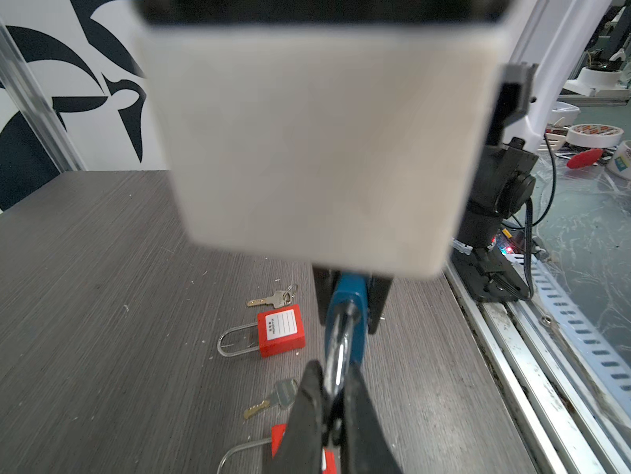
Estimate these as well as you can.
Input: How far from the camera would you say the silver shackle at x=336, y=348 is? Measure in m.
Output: Roughly 0.088 m.
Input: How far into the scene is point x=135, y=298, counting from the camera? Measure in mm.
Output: 338 mm or so.
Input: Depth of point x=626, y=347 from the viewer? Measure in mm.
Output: Depth: 260 mm.
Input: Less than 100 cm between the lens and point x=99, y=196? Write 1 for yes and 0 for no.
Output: 1
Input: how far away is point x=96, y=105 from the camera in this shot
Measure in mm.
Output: Depth: 566 mm.
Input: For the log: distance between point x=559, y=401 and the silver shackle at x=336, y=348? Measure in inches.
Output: Approximately 11.0 in.
